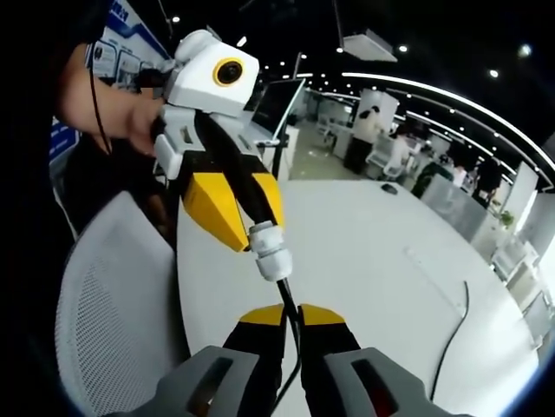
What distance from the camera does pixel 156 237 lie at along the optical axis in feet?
0.97

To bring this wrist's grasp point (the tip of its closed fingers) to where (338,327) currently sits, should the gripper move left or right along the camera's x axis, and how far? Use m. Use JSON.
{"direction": "right", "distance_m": 0.020}

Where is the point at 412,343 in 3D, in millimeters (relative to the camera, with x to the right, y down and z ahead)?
(248, 250, 229)

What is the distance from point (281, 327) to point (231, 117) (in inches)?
7.05

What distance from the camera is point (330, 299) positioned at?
0.31m

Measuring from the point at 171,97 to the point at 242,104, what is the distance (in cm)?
7.0

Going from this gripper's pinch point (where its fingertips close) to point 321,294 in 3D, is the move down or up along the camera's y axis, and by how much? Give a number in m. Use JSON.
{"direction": "down", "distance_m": 0.085}

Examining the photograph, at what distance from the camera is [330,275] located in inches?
14.15

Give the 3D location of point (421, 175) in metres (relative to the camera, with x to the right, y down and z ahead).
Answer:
(1.999, -0.593, 2.139)

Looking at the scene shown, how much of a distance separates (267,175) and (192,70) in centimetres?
10.4

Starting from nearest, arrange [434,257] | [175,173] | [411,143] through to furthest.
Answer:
[175,173], [434,257], [411,143]

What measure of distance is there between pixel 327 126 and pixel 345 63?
83.20 inches

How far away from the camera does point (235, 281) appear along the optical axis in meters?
0.31

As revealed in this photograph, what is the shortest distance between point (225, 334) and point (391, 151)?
303.5 cm

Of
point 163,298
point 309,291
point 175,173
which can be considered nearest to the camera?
point 175,173

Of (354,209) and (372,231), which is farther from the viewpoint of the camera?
(354,209)

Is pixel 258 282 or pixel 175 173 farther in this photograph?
pixel 258 282

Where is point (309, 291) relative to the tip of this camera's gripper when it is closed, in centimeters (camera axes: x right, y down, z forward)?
(3.9, 7.8, 19.5)

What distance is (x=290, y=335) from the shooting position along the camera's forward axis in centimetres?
24.1

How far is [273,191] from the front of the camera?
0.416 ft

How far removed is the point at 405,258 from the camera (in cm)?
44.2

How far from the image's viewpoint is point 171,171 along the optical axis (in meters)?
0.10

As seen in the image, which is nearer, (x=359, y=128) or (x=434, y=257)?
(x=434, y=257)

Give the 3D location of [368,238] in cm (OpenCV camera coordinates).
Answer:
(23.7, 6.5, 49.1)

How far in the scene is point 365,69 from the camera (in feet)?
11.62

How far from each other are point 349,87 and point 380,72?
130.8 centimetres

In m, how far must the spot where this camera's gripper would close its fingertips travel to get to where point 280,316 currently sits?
0.04
